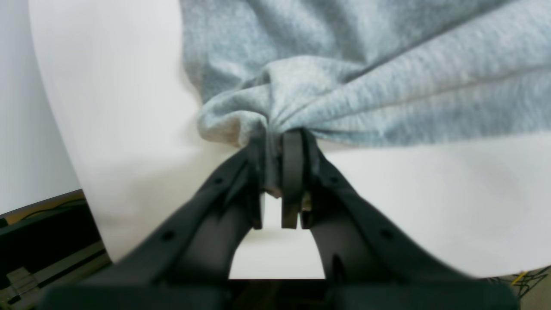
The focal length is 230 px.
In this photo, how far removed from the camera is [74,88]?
26.1 cm

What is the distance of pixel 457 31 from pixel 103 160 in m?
0.346

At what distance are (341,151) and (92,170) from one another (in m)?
0.293

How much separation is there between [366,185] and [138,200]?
24.9 centimetres

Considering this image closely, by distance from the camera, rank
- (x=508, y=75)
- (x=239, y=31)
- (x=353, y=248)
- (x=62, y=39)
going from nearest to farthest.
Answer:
(x=353, y=248), (x=508, y=75), (x=239, y=31), (x=62, y=39)

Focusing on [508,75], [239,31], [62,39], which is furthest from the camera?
[62,39]

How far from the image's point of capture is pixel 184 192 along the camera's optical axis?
244 mm

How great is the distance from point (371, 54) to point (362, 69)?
0.034 ft

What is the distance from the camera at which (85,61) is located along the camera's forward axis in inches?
9.67

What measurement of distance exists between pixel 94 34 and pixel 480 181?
0.358 m

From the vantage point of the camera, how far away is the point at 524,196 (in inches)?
5.73

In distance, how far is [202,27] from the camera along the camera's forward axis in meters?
0.188

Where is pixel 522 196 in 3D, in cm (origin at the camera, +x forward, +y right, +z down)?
(14.6, 15.4, 2.5)

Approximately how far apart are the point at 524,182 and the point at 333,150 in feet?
0.392

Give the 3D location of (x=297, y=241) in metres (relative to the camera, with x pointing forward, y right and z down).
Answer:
(0.208, 0.016, 0.075)

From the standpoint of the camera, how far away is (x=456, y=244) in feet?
0.557

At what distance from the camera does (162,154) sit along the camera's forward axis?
0.790 ft

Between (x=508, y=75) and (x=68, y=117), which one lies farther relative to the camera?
(x=68, y=117)

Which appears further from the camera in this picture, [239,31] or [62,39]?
[62,39]

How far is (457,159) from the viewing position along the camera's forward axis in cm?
15.3

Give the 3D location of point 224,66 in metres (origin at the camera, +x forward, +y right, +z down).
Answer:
(0.183, -0.043, -0.072)

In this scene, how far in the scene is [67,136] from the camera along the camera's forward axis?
11.13 inches
